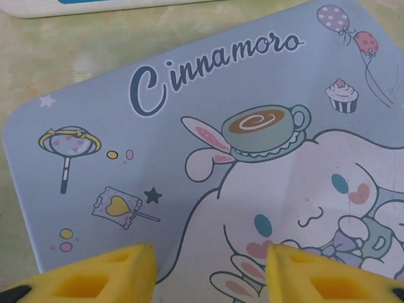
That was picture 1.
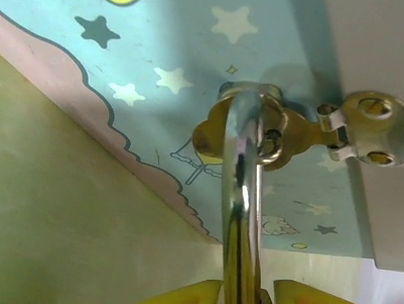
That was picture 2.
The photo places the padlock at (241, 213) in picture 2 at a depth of 6.7 cm.
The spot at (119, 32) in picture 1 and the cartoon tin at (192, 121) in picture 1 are 12.9 cm apart.
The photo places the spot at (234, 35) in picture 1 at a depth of 15.0 cm.
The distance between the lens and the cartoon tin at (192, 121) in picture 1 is 13.7 cm.
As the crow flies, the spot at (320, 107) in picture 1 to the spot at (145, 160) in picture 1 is 8.8 cm.
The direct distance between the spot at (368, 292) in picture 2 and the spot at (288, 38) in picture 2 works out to 66.0 cm.
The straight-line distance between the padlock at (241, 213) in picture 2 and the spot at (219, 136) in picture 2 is 1.6 cm.
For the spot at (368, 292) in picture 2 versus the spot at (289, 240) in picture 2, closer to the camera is the spot at (289, 240) in picture 2.
